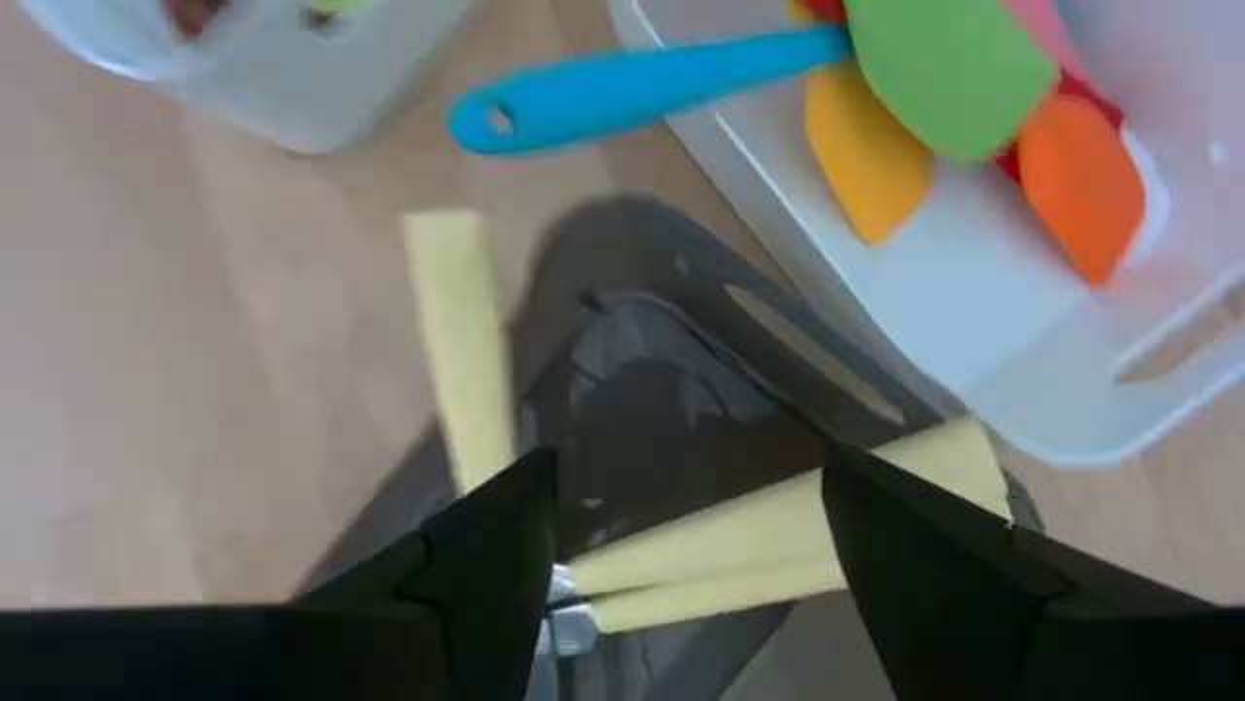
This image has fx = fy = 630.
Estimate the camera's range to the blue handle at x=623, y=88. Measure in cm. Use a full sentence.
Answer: The estimated depth of the blue handle at x=623, y=88 from the camera is 14.3 cm.
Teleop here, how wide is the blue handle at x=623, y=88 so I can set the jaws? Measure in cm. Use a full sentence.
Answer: To fit around the blue handle at x=623, y=88, the fingers should spread 1.5 cm.
